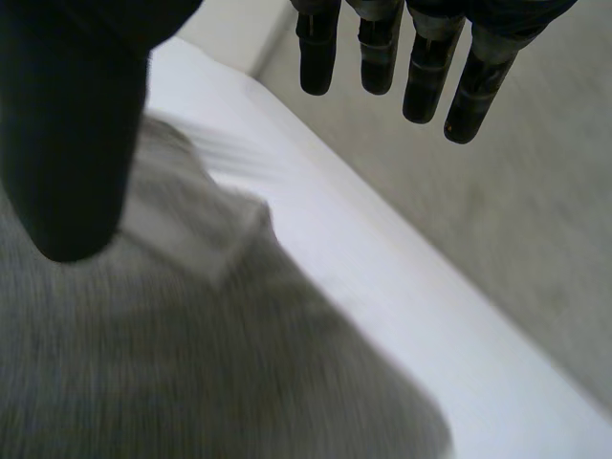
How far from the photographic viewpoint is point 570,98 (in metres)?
0.534

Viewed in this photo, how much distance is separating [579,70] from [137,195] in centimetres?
60.6

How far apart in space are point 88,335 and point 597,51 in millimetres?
679

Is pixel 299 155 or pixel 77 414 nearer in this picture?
pixel 77 414

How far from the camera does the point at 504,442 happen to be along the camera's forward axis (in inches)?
11.54

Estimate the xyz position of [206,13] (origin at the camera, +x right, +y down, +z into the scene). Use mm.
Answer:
(-194, -428, 751)

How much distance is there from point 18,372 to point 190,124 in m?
0.336

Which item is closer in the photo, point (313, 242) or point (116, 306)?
point (116, 306)

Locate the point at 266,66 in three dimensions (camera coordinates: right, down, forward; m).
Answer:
(-0.088, -0.388, 0.912)

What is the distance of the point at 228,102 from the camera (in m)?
0.593

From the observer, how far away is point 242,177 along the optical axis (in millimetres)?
397

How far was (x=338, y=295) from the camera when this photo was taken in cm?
32.2

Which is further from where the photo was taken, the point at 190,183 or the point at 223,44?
the point at 223,44

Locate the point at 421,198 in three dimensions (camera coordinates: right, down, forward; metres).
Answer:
(0.209, -0.050, 0.666)

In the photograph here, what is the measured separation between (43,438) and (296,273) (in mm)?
201

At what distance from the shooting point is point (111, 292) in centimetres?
19.4

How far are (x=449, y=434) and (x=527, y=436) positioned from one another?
11.4cm

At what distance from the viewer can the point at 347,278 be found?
356 millimetres

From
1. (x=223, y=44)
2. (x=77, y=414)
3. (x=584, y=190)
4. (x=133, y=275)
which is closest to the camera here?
(x=77, y=414)

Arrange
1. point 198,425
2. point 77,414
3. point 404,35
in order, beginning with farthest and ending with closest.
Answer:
point 404,35 > point 198,425 > point 77,414

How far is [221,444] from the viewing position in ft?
0.544

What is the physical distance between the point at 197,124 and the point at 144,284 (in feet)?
0.915

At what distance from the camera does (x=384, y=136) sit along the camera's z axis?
713 millimetres
